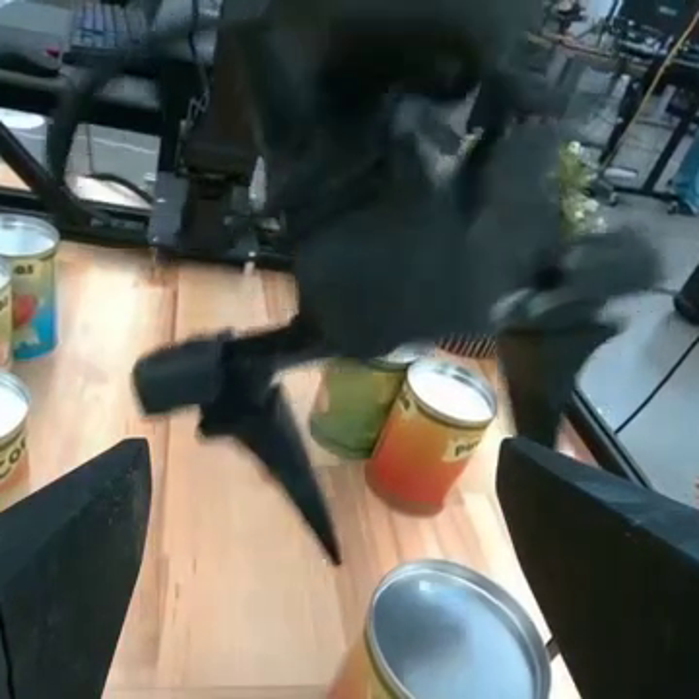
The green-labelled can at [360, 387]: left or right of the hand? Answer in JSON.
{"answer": "right"}

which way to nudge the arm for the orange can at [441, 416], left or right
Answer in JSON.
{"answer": "right"}

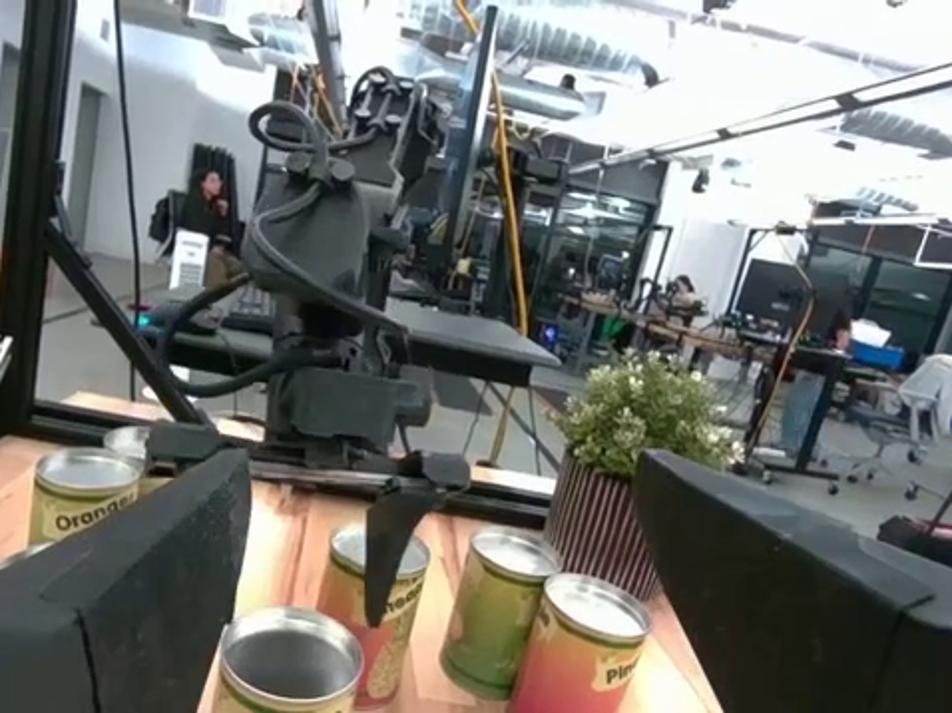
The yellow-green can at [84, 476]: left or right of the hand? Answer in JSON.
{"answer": "left"}

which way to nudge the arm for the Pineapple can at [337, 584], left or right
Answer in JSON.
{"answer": "left"}

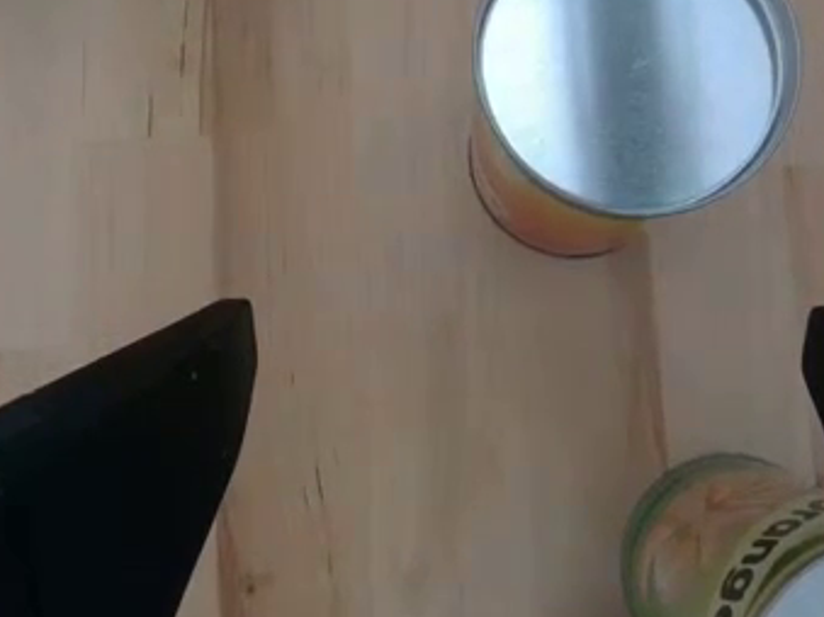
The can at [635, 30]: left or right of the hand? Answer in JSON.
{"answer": "right"}

